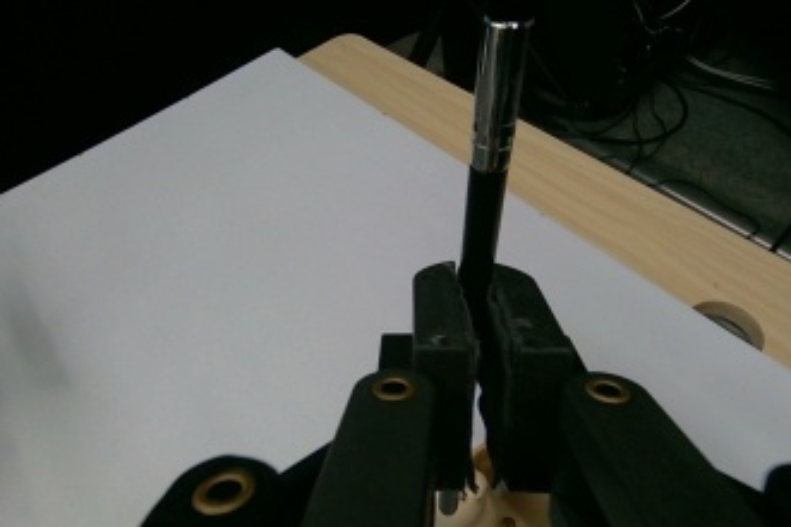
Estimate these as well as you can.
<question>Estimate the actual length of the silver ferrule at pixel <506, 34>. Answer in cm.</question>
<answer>2.2</answer>
